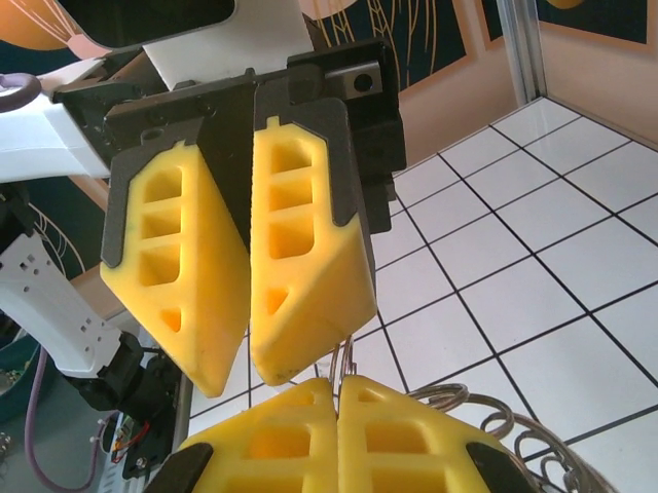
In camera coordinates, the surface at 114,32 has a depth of 11.1 centimetres.
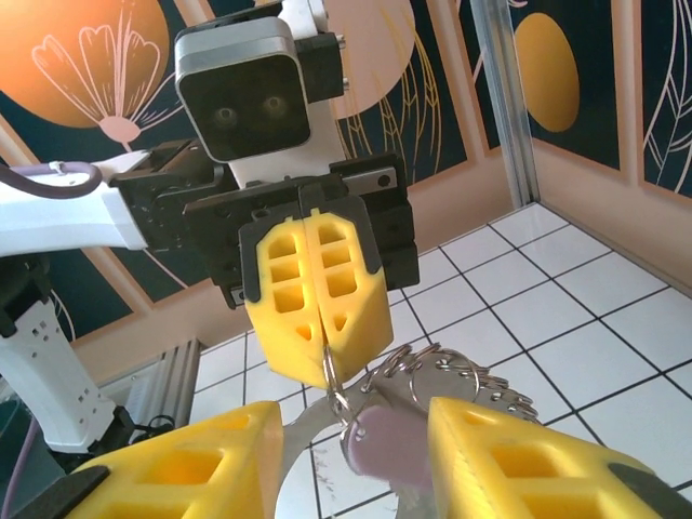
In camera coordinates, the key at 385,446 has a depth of 14.1 centimetres.
